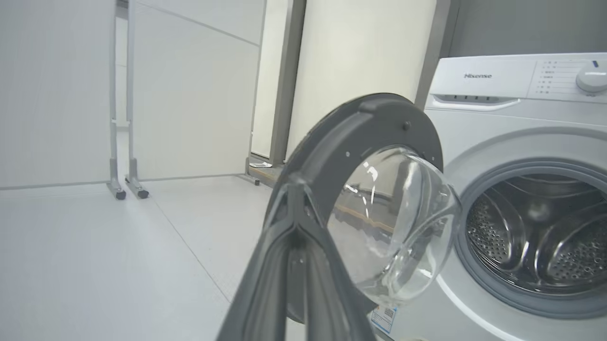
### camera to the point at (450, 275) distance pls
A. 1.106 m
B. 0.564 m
B

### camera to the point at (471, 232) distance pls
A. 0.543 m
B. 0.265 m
A

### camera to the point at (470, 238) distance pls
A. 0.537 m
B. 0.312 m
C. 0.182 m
A

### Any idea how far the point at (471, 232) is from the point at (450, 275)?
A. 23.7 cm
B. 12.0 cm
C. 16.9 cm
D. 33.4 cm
B

